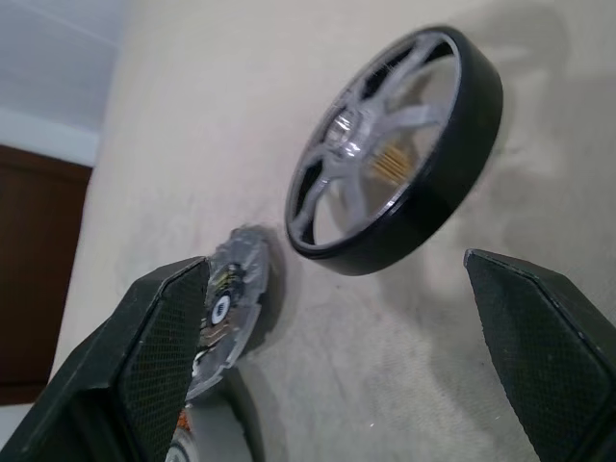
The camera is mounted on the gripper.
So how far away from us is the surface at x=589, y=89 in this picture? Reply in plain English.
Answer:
Estimated at 9.4 cm.
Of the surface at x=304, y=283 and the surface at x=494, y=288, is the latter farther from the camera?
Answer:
nope
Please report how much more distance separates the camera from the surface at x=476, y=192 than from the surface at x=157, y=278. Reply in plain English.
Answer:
The gap is 2.9 cm.
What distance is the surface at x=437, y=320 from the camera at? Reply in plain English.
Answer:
Close to 11.5 cm.
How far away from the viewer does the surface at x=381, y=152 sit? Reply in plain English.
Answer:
It's about 13.2 cm away.
